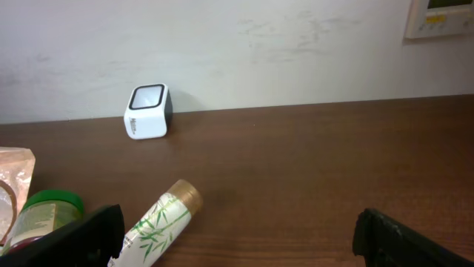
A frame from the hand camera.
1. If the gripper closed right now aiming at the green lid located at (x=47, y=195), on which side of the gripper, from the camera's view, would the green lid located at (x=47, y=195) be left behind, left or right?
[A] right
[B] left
[B] left
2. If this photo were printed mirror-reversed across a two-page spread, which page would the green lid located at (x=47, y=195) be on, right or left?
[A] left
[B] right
[B] right
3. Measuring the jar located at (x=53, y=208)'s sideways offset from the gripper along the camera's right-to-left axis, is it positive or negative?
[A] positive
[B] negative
[A] positive
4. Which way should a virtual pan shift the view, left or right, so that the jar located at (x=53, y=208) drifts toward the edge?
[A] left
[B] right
[B] right
